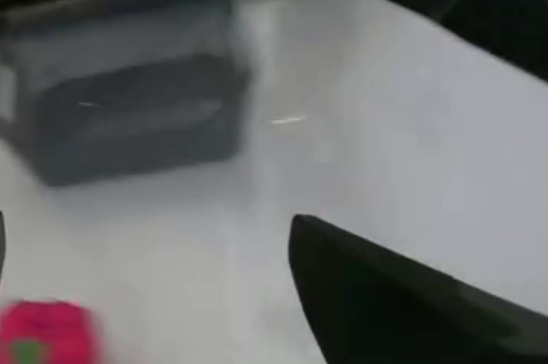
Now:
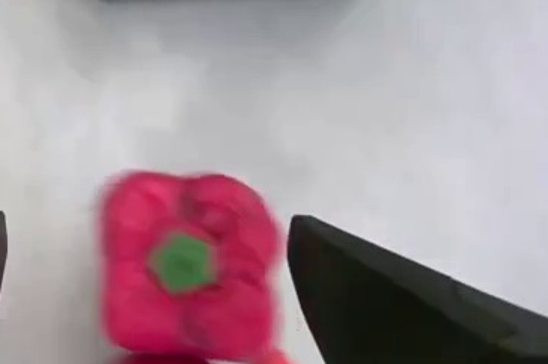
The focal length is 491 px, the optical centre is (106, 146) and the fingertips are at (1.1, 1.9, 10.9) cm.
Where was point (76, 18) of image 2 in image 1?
[38, 202]
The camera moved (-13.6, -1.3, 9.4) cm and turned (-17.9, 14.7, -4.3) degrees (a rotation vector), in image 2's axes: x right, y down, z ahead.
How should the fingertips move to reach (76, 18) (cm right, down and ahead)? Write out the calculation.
Same point in image 1: (38, 202)
Lens distortion: small
Without the rotation = (38, 202) rotated by (17.9, -14.7, 4.3) degrees = (-100, 34)
Shift in x = -100 - 76 = -176 px
Pixels from centre = -100 - 106 = -206 px
Depth = (focal length · move right - pixels from centre · move ahead) / shift = (491 · (-13.6) - (-206) · 9.4) / (-176) = (-6677.6 - (-1936.4)) / (-176) = -4741.2 / (-176) = 26.9 cm
Right of the camera = (x - centre x) · depth / focal length = (76 - 106) · 26.9 / 491 = -1.6 cm
Down from the camera = (y - centre y) · depth / focal length = (18 - 146) · 26.9 / 491 = -7.0 cm
From the fingertips = (right, down, depth) - fingertips = (-1.6, -7.0, 26.9) - (1.1, 1.9, 10.9) = (-2.7, -8.9, 16.0) cm
Between the fingers? no
